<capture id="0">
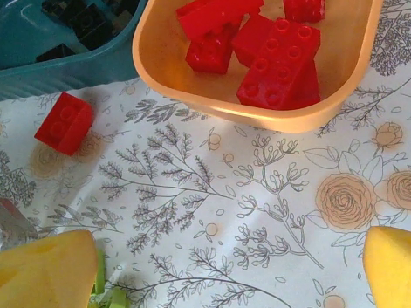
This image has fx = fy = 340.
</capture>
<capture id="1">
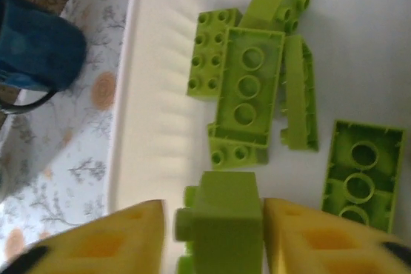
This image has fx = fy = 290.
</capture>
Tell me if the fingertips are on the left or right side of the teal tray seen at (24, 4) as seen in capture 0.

right

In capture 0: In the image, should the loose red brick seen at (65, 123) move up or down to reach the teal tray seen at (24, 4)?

up

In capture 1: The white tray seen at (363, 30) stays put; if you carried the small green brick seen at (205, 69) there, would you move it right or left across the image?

right

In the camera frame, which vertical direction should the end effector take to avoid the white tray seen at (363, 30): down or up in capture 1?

down

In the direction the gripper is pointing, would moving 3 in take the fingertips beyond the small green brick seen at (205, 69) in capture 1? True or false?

false

